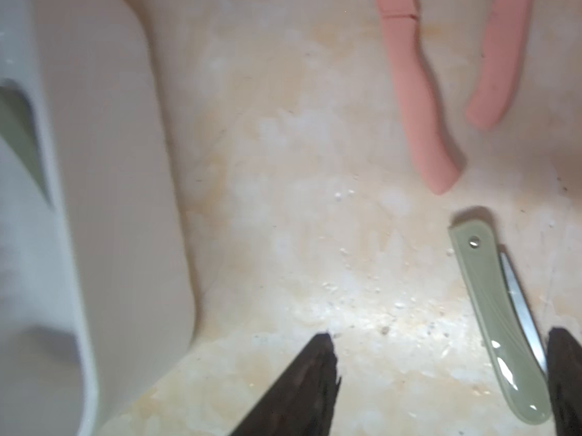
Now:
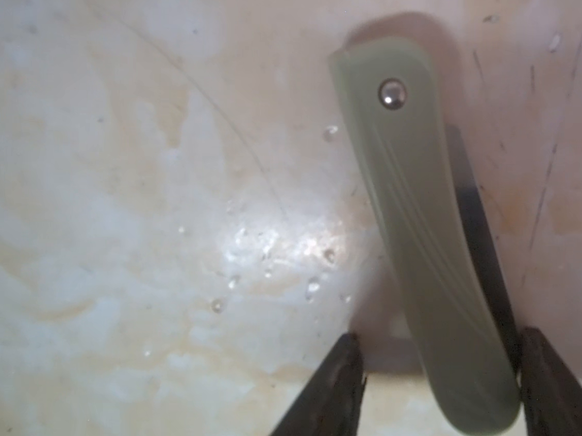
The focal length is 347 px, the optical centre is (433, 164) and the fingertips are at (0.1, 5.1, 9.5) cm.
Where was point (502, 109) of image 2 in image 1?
[528, 250]
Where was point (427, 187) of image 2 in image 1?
[491, 283]
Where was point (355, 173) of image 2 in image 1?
[458, 273]
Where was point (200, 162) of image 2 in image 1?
[391, 259]
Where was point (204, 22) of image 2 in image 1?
[405, 202]
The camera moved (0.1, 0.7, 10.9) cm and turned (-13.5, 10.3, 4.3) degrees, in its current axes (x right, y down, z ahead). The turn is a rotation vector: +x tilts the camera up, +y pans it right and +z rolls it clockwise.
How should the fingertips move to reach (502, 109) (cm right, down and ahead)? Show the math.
In image 1: (528, 250)
Lens distortion: small, but non-square pixels can throw off triangulation
Depth ≈ 8.2 cm
Right of the camera = (x - centre x) * depth / focal length = (502 - 433) * 8.2 / 347 = 1.6 cm
Down from the camera = (y - centre y) * depth / focal length = (109 - 164) * 8.2 / 347 = -1.3 cm
Offset = (right, down, depth) - fingertips = (1.6, -1.3, 8.2) - (0.1, 5.1, 9.5) = (1.5, -6.4, -1.3) cm
Between the fingers? no
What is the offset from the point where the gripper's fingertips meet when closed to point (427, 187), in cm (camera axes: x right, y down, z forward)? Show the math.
In image 1: (491, 283)
Lens distortion: small
Without the rotation = (491, 283) rotated by (13.5, -10.3, -4.3) degrees = (432, 194)
Shift in y = 194 - 187 = 7 px, too small to triangulate
Depth ≈ 7.7 cm
Right of the camera = (x - centre x) * depth / focal length = (427 - 433) * 7.7 / 347 = -0.1 cm
Down from the camera = (y - centre y) * depth / focal length = (187 - 164) * 7.7 / 347 = 0.5 cm
Offset = (right, down, depth) - fingertips = (-0.1, 0.5, 7.7) - (0.1, 5.1, 9.5) = (-0.2, -4.6, -1.8) cm
Between the fingers? no
